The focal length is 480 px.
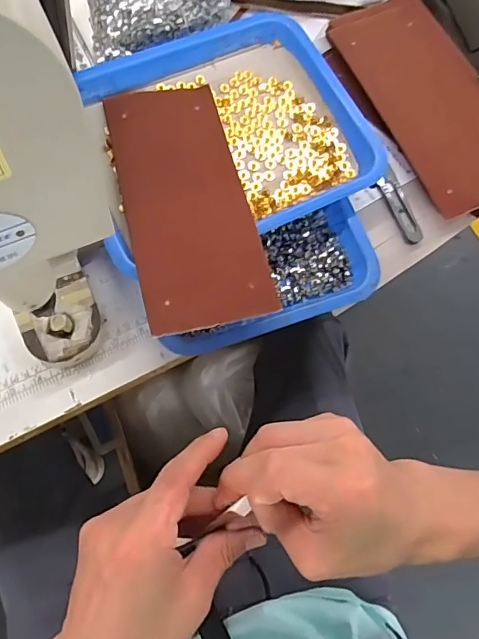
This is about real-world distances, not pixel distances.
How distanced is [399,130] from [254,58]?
0.564 feet

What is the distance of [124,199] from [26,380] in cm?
18.9

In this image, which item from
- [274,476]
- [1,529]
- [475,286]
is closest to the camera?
[274,476]

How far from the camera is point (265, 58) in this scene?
50.3cm

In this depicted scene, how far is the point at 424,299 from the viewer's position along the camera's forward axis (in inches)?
54.18

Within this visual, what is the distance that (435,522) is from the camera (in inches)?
12.06

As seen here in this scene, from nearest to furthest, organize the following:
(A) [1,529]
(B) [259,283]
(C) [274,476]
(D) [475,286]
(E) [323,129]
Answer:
(C) [274,476], (B) [259,283], (E) [323,129], (A) [1,529], (D) [475,286]

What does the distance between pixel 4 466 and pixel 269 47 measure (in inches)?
22.29

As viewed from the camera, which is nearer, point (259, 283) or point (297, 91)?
point (259, 283)

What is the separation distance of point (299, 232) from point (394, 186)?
0.399 ft

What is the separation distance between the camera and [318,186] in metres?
0.474

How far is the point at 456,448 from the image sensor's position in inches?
53.53

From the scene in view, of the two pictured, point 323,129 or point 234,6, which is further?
point 234,6

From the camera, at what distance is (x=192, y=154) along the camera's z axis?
45.2 cm

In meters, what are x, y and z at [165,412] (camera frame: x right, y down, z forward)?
(-0.145, 0.175, 0.920)

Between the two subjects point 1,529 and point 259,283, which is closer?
point 259,283

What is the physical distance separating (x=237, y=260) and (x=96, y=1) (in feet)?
1.095

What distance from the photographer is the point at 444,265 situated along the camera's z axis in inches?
52.62

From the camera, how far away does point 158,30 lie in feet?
1.586

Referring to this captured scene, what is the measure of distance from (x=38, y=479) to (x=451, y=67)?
0.675 m

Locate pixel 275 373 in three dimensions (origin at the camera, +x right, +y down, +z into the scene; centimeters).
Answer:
(4.9, 7.7, 71.5)

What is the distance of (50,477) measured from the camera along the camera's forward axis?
1.965 ft

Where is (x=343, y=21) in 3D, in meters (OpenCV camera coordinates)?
(0.117, -0.339, 0.540)
